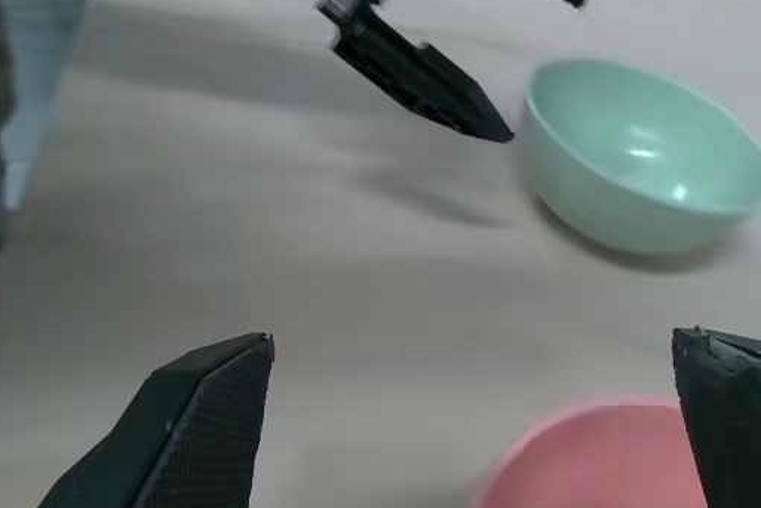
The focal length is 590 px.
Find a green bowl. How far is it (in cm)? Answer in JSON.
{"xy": [638, 159], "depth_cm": 33.5}
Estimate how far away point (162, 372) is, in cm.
7.9
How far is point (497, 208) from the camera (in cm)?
30.0
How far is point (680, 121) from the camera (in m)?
0.33
